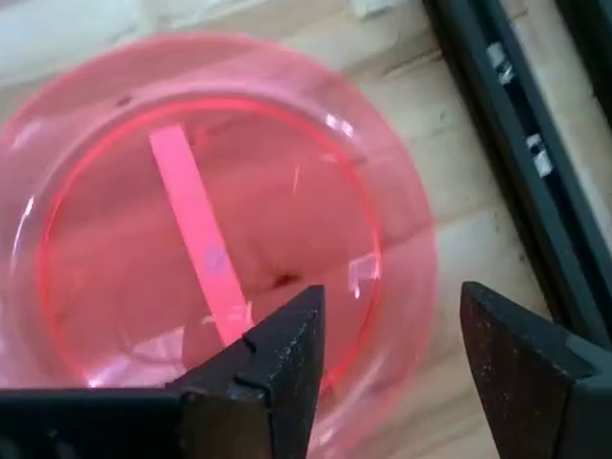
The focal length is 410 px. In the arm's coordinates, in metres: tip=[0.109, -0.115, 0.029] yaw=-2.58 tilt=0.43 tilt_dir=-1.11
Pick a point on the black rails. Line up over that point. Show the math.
Black rails: pixel (550, 180)
Where the gripper would land: (377, 289)
Error right in the image ≈ 0.061 m
Error up in the image ≈ 0.039 m
Image right, in the arm's axes = (cos(yaw), sin(yaw)) = (cos(-2.58), sin(-2.58)) = (-0.846, -0.533)
Image up, in the arm's axes = (-sin(yaw), cos(yaw)) = (0.533, -0.846)
Move = error right · image right + error up · image up = 0.061 · (-0.846, -0.533) + 0.039 · (0.533, -0.846) = (-0.031, -0.066) m
Target = tip + move = (0.109, -0.115) + (-0.031, -0.066) = (0.078, -0.181) m
Distance to move = √((-0.031)² + (-0.066)²) = 0.073 m
Lined up already (within 0.02 m)? 0.073 ≥ 0.02, so no
